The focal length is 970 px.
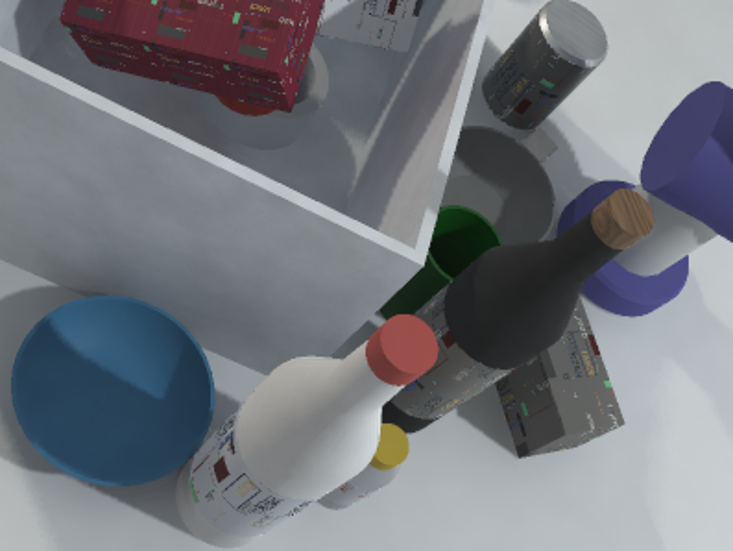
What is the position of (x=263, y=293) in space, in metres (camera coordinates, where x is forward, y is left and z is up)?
(0.650, 0.070, -0.012)

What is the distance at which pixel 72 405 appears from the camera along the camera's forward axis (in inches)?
26.51

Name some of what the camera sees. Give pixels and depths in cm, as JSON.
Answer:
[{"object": "bottle", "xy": [512, 307], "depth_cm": 61.1}, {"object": "bowl", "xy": [113, 391], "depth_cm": 69.0}, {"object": "can", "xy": [545, 63], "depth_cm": 90.4}]

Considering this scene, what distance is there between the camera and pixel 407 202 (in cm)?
65.1

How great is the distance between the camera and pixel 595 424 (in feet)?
2.542

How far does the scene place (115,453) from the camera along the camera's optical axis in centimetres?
67.0

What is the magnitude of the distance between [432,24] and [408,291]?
235mm

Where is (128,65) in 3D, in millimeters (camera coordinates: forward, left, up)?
(693, 168, 147)

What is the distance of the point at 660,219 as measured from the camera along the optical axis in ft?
2.810

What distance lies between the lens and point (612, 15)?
112.3 centimetres

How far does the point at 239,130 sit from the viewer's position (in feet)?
2.687

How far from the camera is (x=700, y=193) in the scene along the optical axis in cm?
79.4
